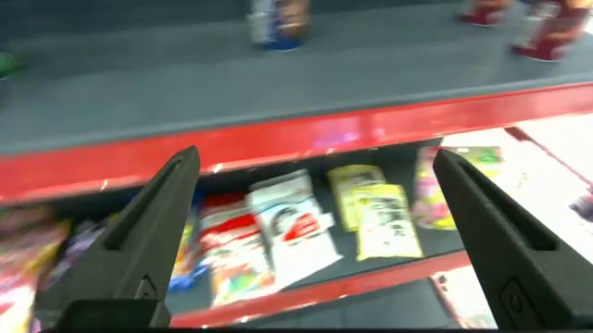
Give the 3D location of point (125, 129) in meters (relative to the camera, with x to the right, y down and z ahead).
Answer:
(-0.162, -0.039, 0.286)

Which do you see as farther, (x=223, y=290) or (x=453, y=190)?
(x=223, y=290)

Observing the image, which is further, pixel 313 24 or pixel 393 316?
pixel 393 316

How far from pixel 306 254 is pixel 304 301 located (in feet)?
0.31

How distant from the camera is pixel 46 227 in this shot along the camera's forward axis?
66.9 cm

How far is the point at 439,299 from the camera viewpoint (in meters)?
0.98

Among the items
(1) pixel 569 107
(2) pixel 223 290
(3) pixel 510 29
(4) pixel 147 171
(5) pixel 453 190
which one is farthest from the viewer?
(2) pixel 223 290

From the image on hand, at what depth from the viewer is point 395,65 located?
38.3 cm

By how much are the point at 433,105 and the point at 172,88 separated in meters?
0.29

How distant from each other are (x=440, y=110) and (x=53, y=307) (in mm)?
348

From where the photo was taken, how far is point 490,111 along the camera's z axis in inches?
13.47

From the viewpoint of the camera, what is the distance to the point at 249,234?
2.081ft

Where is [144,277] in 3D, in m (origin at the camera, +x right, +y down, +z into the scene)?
(-0.041, 0.029, 0.081)

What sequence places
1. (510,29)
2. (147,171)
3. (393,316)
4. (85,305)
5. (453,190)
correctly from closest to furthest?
(85,305) → (453,190) → (147,171) → (510,29) → (393,316)

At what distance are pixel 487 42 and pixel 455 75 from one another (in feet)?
0.44

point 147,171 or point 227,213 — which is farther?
point 227,213

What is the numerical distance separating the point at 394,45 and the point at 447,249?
0.47m

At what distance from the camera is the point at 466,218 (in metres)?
0.11

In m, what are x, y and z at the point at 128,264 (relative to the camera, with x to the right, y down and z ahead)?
(-0.042, 0.023, 0.075)

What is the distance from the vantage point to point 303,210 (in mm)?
675

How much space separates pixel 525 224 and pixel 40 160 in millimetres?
347

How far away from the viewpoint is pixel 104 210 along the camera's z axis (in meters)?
0.71

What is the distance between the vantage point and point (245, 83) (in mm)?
353
